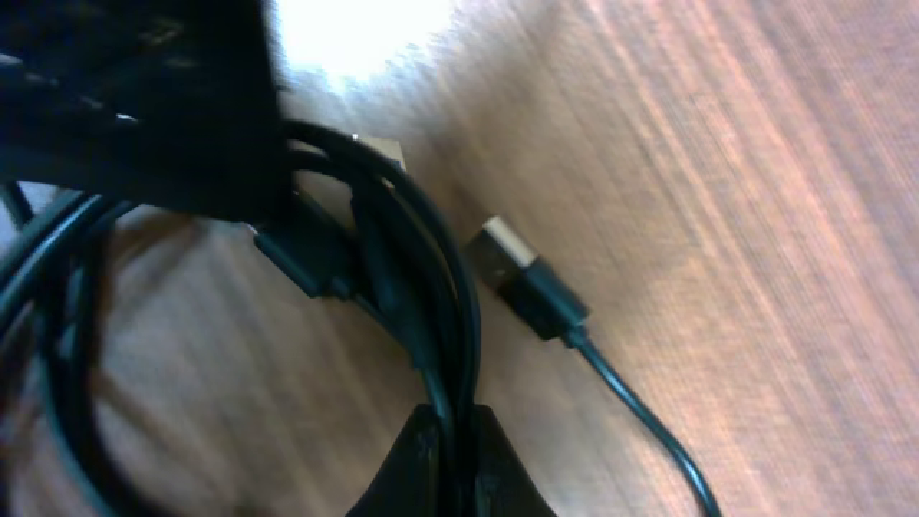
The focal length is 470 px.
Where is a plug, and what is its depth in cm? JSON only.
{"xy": [509, 264], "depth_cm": 10.2}
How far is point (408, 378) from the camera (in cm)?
10.1
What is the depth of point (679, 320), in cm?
11.4
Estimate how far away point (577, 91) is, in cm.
11.6
